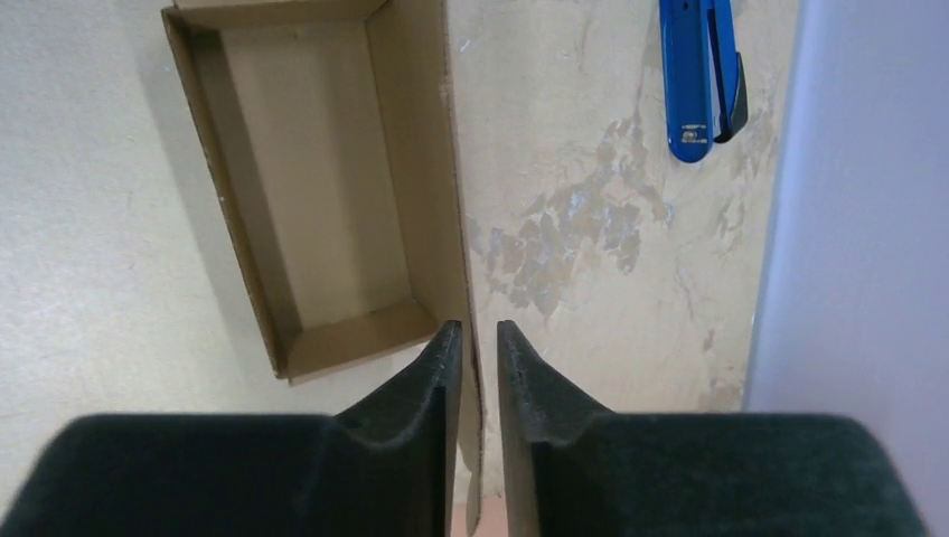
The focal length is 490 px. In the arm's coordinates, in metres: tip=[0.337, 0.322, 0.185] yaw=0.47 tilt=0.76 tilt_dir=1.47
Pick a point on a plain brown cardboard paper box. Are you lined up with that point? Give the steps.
Plain brown cardboard paper box: at (315, 75)
Where the gripper would land, going straight down: (352, 231)
Error right in the image ≈ -0.015 m
Error up in the image ≈ 0.088 m
Image right, in the arm's axes = (cos(yaw), sin(yaw)) = (cos(0.47), sin(0.47)) = (0.892, 0.453)
Image up, in the arm's axes = (-sin(yaw), cos(yaw)) = (-0.453, 0.892)
Move = error right × image right + error up × image up = -0.015 × (0.892, 0.453) + 0.088 × (-0.453, 0.892) = (-0.053, 0.072) m
Target = tip + move = (0.337, 0.322) + (-0.053, 0.072) = (0.284, 0.394) m
Length of the move = √((-0.053)² + 0.072²) = 0.089 m
Lined up (within 0.02 m)? 0.089 ≥ 0.02, so no
